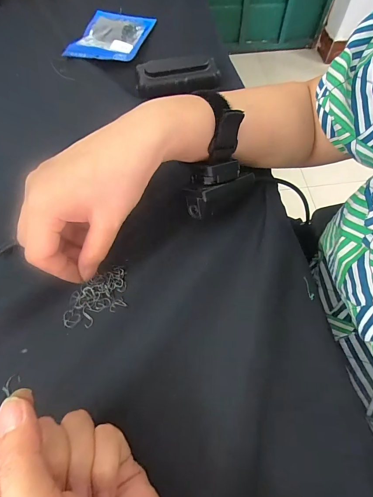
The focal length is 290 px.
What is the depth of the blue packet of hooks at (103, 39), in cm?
43.4
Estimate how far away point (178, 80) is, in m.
0.36
